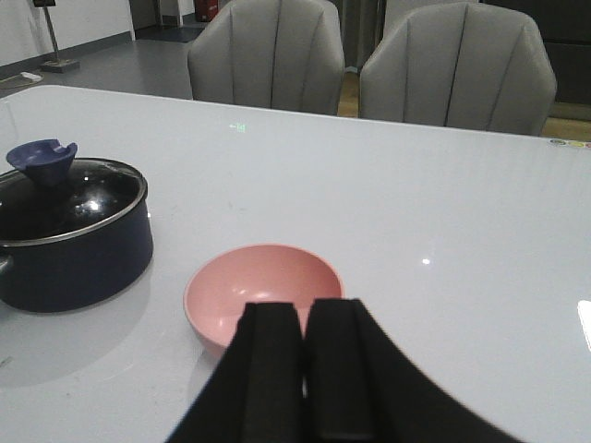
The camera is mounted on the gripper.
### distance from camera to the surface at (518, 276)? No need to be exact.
51 cm

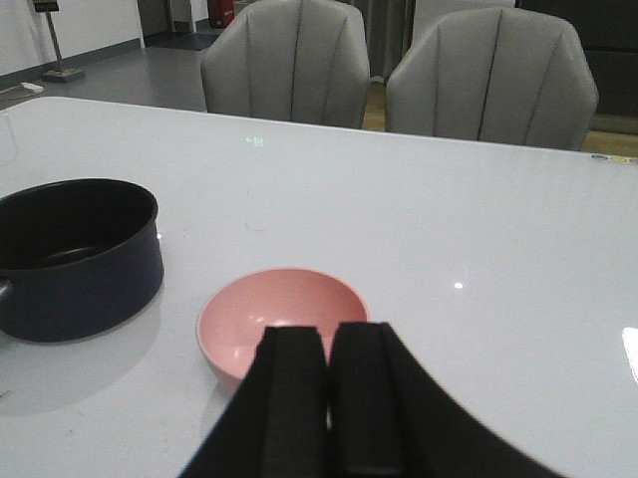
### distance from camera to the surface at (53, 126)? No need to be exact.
90 cm

